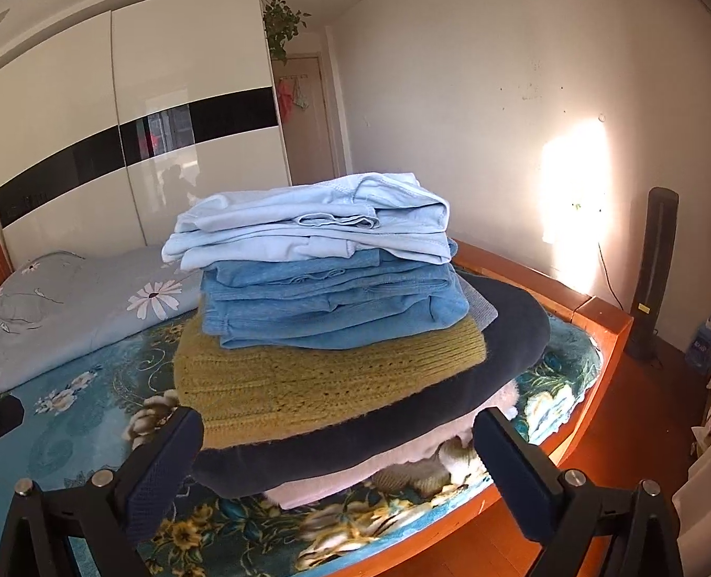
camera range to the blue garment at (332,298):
26 centimeters
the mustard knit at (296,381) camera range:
25 centimeters
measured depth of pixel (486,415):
10 centimeters
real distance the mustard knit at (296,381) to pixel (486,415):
19 centimeters
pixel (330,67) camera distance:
314 centimeters
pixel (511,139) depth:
173 centimeters
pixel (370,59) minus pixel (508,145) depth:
86 centimeters
